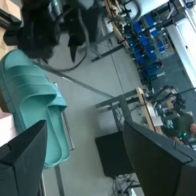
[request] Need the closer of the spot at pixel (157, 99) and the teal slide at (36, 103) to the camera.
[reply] The teal slide at (36, 103)
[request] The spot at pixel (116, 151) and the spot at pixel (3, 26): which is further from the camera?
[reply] The spot at pixel (116, 151)
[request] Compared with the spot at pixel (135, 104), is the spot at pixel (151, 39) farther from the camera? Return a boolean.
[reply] True
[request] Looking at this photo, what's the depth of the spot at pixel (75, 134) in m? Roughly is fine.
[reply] 2.5 metres
